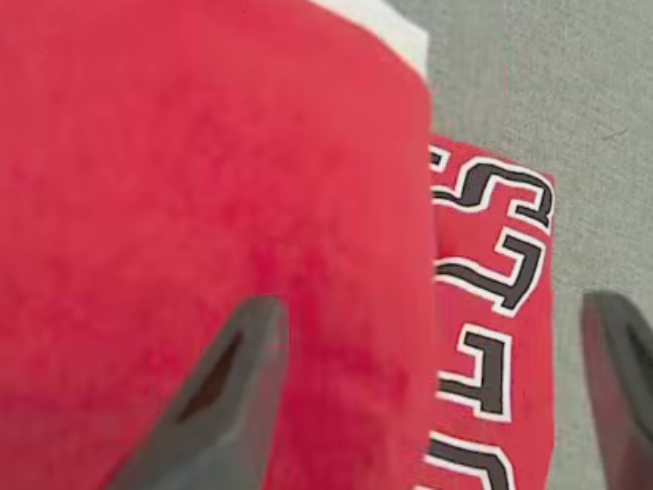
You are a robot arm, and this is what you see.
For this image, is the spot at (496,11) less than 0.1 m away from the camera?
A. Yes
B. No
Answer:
B. No
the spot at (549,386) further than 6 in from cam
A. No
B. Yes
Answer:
B. Yes
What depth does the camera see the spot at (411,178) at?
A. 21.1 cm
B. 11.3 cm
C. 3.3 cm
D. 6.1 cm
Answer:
A. 21.1 cm
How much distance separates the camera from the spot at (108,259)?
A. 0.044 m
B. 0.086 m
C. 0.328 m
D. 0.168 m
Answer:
D. 0.168 m
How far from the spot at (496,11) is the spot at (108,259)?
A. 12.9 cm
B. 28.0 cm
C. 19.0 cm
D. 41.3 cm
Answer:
C. 19.0 cm
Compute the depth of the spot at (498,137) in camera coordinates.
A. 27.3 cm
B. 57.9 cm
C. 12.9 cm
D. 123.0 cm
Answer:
A. 27.3 cm
